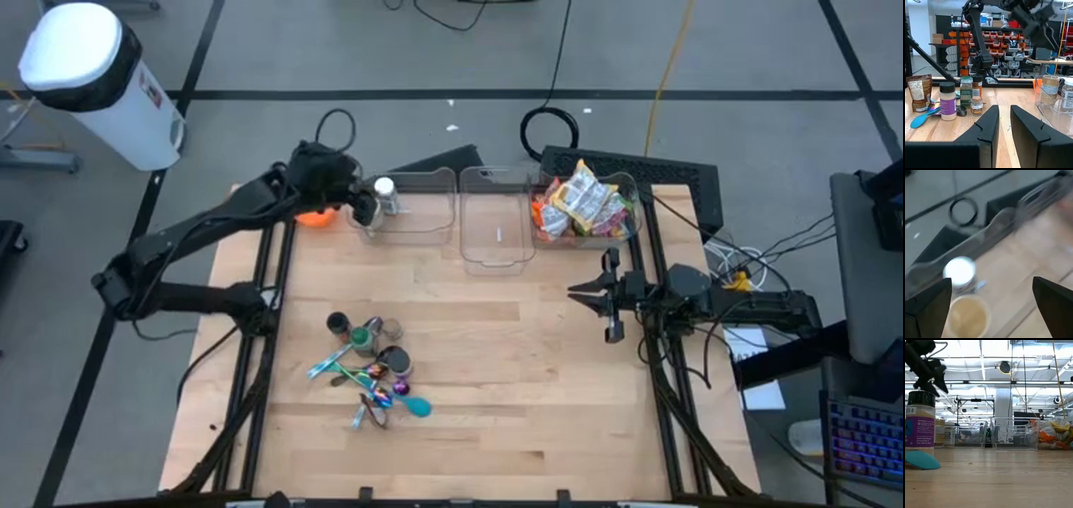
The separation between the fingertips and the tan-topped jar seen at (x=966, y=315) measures 11.1 centimetres.
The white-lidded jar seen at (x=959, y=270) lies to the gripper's left.
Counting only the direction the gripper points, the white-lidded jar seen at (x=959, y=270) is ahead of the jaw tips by 10.9 centimetres.
